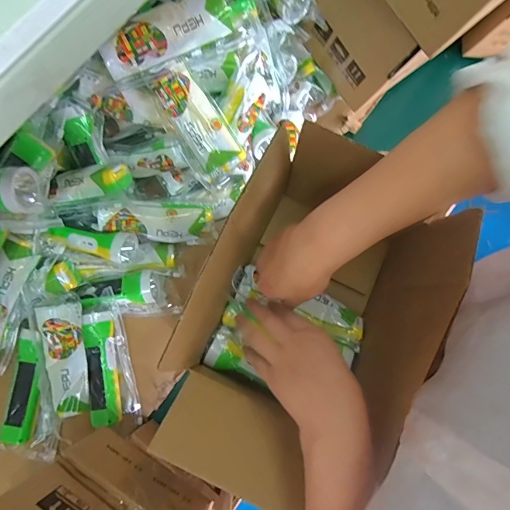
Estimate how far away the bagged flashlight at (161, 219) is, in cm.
56.7
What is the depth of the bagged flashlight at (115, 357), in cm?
56.6
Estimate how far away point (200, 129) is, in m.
0.50
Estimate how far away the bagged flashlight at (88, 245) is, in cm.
56.3
